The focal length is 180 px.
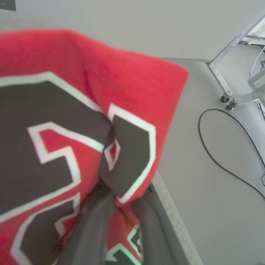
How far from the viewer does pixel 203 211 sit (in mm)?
534

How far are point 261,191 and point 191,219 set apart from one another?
347mm

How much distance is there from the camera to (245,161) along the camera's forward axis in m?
0.714

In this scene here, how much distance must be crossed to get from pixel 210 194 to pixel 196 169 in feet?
0.288

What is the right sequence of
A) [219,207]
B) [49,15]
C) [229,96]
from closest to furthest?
[49,15] → [219,207] → [229,96]

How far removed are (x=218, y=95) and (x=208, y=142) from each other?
1.037 feet

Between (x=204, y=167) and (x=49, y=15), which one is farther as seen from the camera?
(x=204, y=167)

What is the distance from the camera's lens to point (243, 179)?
26.03 inches

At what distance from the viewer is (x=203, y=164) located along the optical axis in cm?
62.7

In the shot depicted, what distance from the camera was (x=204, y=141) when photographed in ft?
2.235

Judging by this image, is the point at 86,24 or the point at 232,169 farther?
the point at 232,169

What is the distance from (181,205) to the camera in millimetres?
517

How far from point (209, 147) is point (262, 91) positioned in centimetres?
34.4

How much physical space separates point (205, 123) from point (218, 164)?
17.2 centimetres

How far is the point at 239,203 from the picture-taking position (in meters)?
0.605

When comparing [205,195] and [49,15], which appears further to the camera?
[205,195]

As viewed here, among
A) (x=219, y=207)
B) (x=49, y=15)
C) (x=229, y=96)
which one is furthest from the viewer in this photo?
(x=229, y=96)

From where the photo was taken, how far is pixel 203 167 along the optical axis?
62.1 centimetres

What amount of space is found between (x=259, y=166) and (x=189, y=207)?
408mm

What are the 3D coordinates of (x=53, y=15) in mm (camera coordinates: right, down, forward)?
(-174, -258, 404)

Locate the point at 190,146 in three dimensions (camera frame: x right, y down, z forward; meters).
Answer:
(0.202, 0.048, 0.646)

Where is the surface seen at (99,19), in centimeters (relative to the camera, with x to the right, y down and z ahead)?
(-8.0, -27.4, 45.4)

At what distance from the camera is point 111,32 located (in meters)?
0.503
